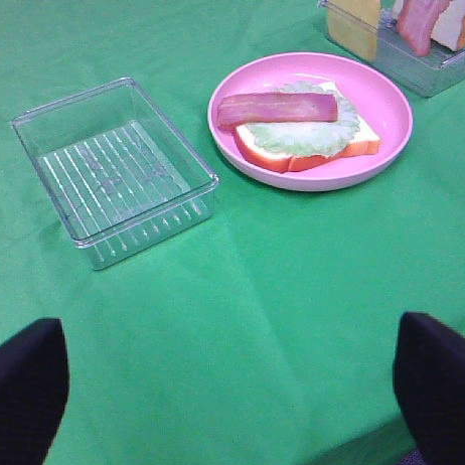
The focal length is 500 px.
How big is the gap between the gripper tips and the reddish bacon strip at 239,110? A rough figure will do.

roughly 0.43 m

